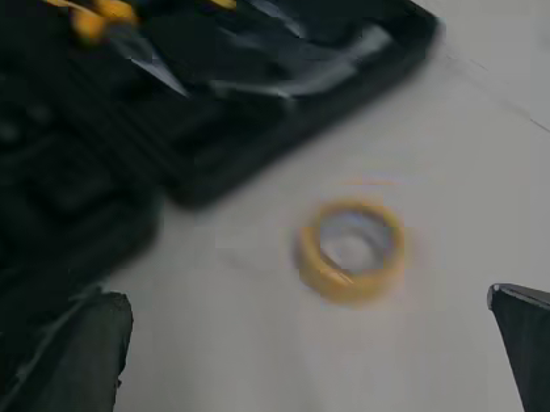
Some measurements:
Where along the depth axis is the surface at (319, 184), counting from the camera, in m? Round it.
0.25 m
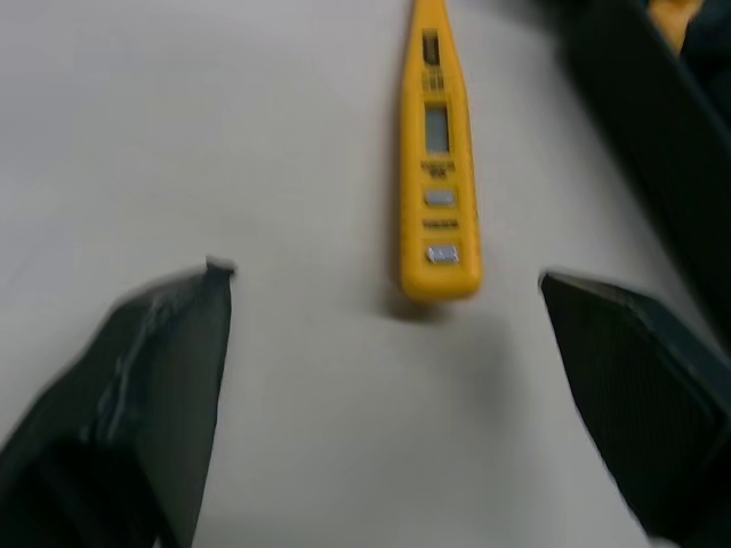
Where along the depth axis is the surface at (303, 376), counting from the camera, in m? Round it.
0.10 m
